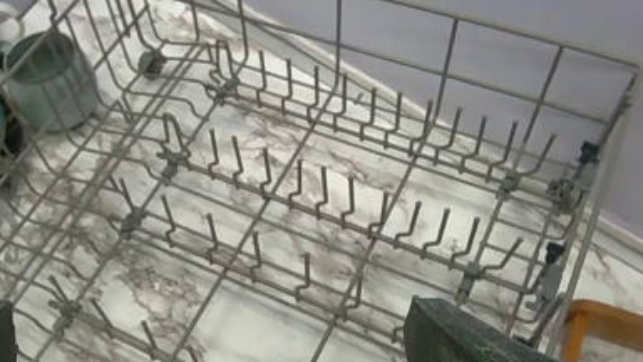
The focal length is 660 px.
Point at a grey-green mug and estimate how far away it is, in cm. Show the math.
Location: (51, 79)
Endpoints: (8, 96), (90, 69)
Span in pixels = sqrt((90 - 8)**2 + (96 - 69)**2) = 86 px
Real span ~ 9.3 cm
Distance from the camera = focal length * real span / span in pixels = 660 * 9.3 / 86 = 71.4 cm
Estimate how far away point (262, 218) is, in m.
0.65
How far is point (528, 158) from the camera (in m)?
0.64
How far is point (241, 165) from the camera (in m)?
0.69
